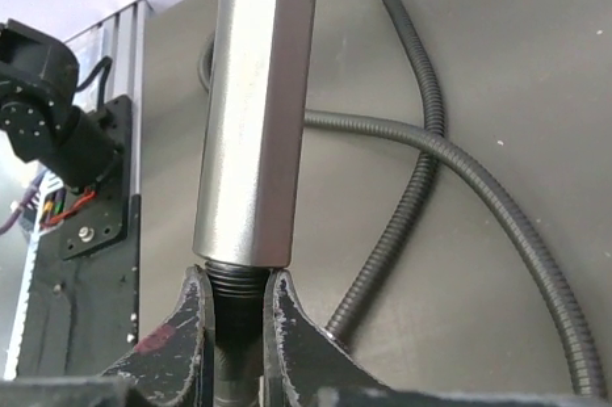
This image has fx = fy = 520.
The hose at column 434, row 150 sits on which side of the fingers, left or right?
(a) right (b) left
-> a
